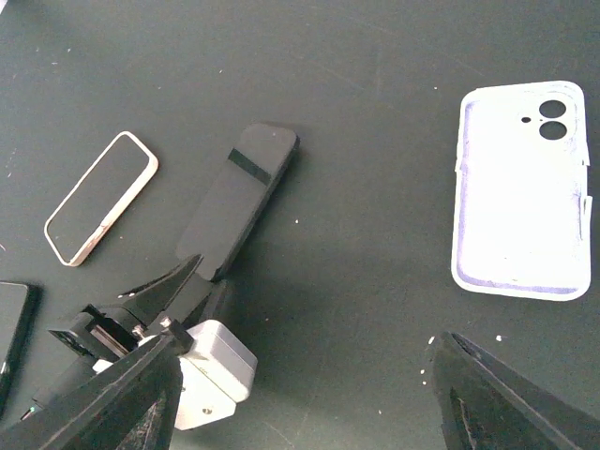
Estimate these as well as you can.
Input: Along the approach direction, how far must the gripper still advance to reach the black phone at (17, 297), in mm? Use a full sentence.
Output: Looking down the gripper's axis, the fingertips are behind the black phone at (17, 297) by 247 mm.
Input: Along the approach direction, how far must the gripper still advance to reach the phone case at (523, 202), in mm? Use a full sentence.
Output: Looking down the gripper's axis, the fingertips are behind the phone case at (523, 202) by 157 mm.
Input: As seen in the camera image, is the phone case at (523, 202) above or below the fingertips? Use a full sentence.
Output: The phone case at (523, 202) appears above the fingertips in the camera image.
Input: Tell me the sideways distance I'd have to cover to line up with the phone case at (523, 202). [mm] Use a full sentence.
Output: The side offset from the fingertips to the phone case at (523, 202) works out to 146 mm to the right.
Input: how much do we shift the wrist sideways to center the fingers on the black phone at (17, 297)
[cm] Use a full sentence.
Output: Seen from the wrist camera, the black phone at (17, 297) is offset from the fingertips by 31.4 cm to the left.
